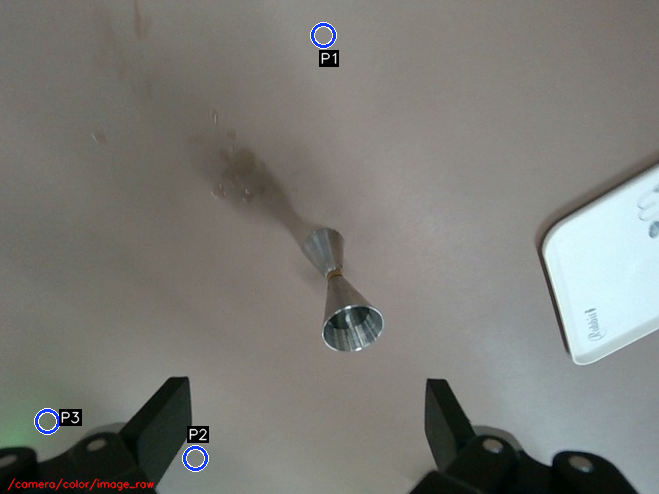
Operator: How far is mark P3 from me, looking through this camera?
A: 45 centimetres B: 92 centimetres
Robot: A: 45 centimetres
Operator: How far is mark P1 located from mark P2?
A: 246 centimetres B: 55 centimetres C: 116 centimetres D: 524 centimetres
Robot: B: 55 centimetres
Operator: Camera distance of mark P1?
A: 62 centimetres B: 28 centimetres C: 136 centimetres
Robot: B: 28 centimetres
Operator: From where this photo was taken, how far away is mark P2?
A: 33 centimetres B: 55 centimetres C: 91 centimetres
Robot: B: 55 centimetres
